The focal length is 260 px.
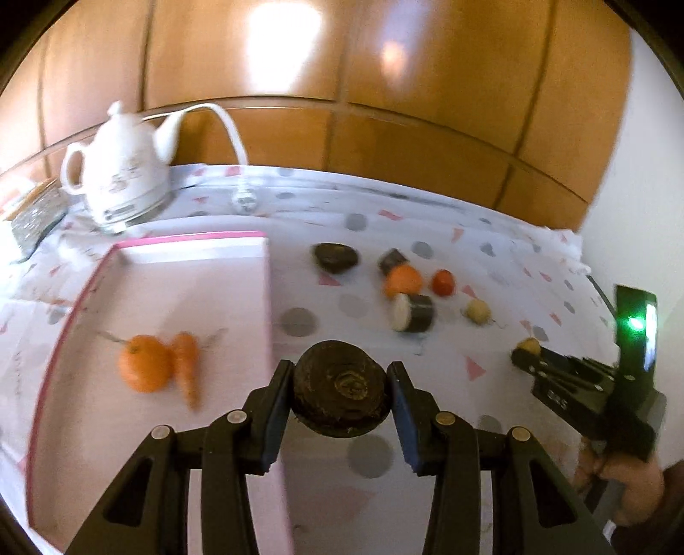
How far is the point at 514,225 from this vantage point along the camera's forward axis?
496 mm

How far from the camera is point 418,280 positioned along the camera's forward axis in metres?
0.247

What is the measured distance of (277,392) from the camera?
9.2 cm

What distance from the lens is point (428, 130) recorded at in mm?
393

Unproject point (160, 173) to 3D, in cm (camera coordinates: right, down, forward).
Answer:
(-26.8, -18.6, 29.5)

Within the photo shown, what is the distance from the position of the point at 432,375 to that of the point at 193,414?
0.185 m

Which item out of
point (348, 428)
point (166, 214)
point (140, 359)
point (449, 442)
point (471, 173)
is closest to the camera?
point (449, 442)

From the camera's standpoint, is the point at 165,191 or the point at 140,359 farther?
the point at 165,191

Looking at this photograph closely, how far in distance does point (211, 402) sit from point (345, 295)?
6.10 inches

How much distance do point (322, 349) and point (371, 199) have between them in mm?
370

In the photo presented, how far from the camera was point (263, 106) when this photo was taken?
1.139ft

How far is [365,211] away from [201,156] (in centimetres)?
32.5

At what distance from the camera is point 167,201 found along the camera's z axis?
13.35 inches

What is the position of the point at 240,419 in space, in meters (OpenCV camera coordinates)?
(-0.032, 0.040, 0.075)

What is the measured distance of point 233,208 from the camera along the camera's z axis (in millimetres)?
342

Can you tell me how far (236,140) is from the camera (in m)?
0.288

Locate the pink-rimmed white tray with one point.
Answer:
(263, 299)

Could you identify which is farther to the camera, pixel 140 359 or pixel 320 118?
pixel 320 118

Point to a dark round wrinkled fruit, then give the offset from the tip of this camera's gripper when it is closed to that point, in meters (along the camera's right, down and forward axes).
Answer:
(341, 395), offset (0.001, 0.004, -0.033)
